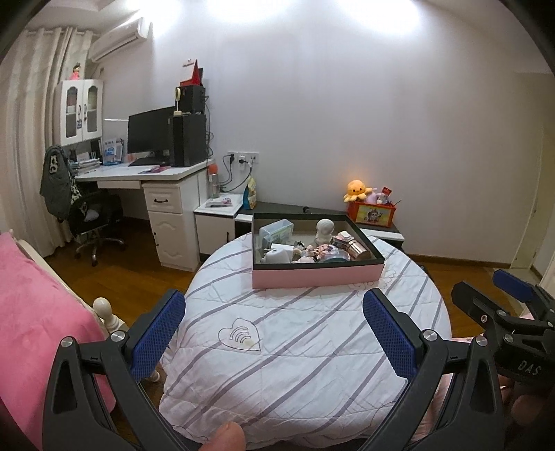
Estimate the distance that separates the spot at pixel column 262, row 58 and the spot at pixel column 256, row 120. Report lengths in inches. 20.6 in or so.
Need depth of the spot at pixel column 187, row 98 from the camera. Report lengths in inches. 45.8 in, roughly.
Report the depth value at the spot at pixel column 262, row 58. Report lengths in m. Around 1.222 m.
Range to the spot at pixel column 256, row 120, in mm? It's about 1446 mm away.
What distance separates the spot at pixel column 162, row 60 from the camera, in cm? Estimated at 126.7 cm.
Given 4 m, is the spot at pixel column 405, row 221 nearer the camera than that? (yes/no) yes
